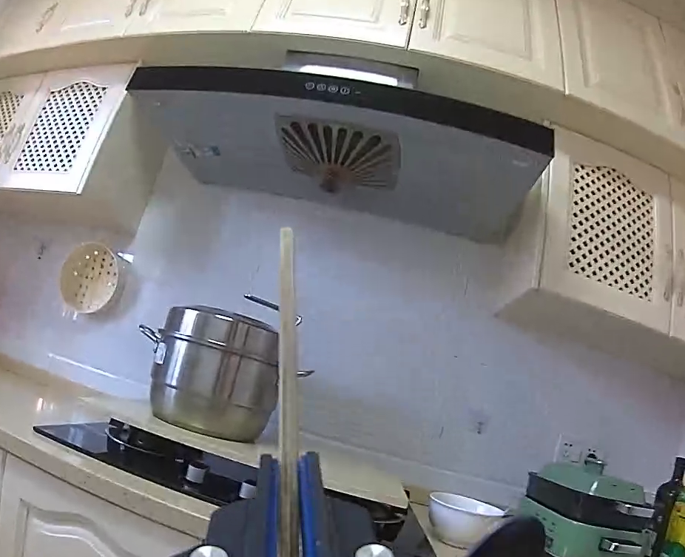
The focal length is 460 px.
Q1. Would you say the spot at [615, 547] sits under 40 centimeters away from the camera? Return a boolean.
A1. False

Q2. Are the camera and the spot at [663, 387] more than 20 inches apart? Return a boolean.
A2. True

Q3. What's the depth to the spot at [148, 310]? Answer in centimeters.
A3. 128.6 centimeters.

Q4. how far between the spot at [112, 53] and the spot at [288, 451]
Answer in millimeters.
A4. 1390 millimeters.

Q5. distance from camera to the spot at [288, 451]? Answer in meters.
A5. 0.120 meters.

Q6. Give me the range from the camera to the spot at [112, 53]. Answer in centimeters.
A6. 111.0 centimeters.

